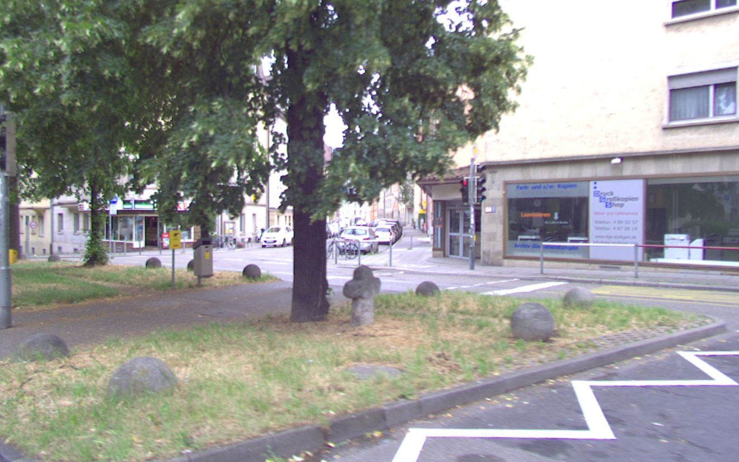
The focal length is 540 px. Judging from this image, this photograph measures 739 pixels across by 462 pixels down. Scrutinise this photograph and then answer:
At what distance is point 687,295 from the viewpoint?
12.2 m

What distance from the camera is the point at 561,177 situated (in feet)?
59.0

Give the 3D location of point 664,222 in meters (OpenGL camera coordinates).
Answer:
(12.07, 0.34, -22.98)

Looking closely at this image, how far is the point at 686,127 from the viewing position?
15887 millimetres

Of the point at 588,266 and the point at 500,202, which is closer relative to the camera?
the point at 588,266

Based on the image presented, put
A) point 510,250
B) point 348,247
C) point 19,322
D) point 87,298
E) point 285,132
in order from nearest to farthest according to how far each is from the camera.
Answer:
point 285,132 → point 19,322 → point 87,298 → point 510,250 → point 348,247

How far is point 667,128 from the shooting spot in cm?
1614

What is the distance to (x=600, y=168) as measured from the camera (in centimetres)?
1721

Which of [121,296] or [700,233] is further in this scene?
[700,233]

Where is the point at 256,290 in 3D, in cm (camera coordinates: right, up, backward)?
(-255, -130, -1217)

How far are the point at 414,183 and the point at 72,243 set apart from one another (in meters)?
44.6

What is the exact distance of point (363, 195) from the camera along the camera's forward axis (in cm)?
613

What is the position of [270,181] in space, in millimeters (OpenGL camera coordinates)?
(-1190, 574, -6406)

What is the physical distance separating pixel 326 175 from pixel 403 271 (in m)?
13.4

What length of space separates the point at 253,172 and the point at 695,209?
18.8 metres

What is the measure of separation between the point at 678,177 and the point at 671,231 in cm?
481

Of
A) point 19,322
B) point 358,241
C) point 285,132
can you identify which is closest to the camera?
point 285,132

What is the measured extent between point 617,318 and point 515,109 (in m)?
3.61

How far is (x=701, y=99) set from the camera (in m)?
16.0

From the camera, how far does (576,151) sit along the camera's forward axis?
17707 millimetres

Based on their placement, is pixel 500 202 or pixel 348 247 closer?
pixel 500 202

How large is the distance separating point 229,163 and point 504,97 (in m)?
5.19

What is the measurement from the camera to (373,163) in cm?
573
